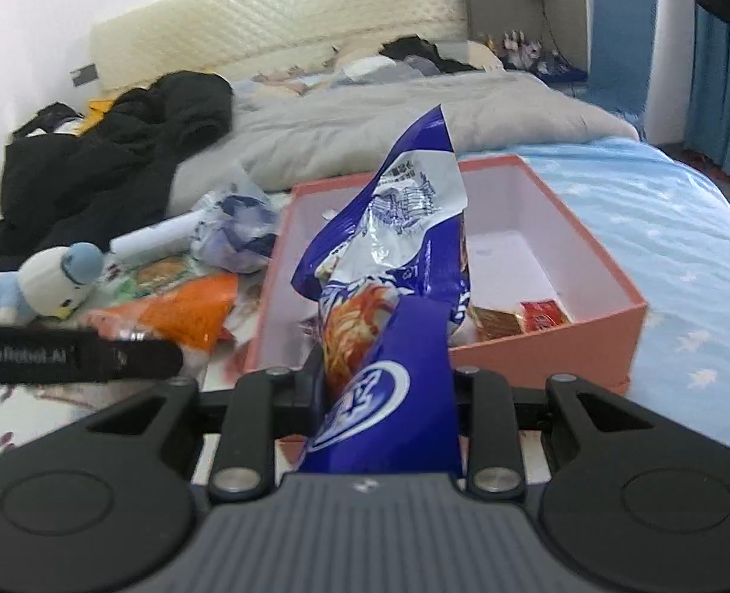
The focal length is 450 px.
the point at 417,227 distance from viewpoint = 15 cm
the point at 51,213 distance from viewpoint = 72 cm
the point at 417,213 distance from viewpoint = 15 cm
